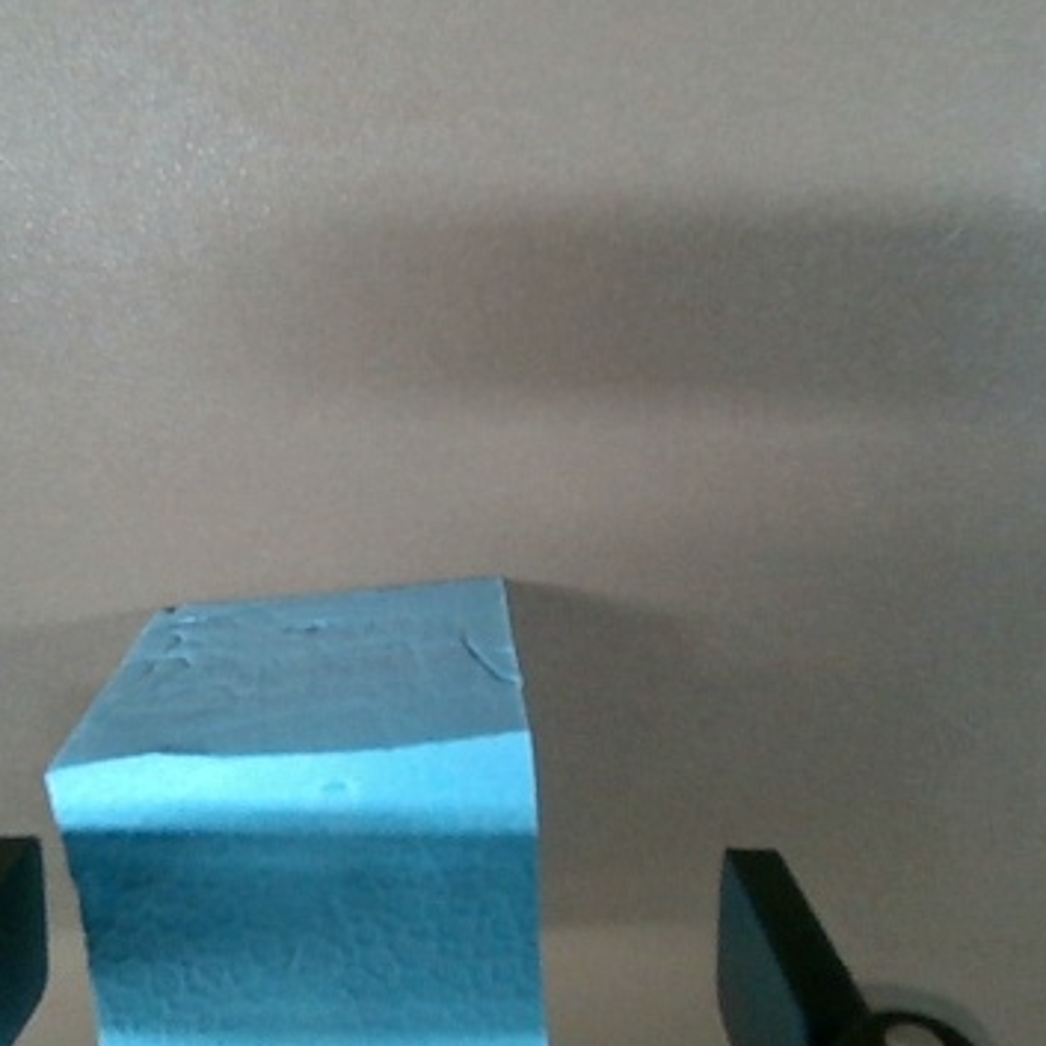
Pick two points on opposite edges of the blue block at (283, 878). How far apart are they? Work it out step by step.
Real size ≈ 5.5 cm
Endpoints: (82, 897), (533, 856)
Apparent size = √((533 − 82)² + (897 − 856)²) = 453 px
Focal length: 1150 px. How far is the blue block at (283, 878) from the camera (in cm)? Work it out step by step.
Depth = focal length × real size / apparent size = 1150 × 5.5 / 453 = 14.0 cm
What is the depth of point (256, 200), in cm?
18.4
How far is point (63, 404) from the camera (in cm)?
19.0
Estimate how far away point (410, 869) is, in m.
0.140
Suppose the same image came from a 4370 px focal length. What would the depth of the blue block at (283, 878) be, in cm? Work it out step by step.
Depth = focal length × real size / apparent size = 4370 × 5.5 / 453 = 53.1 cm
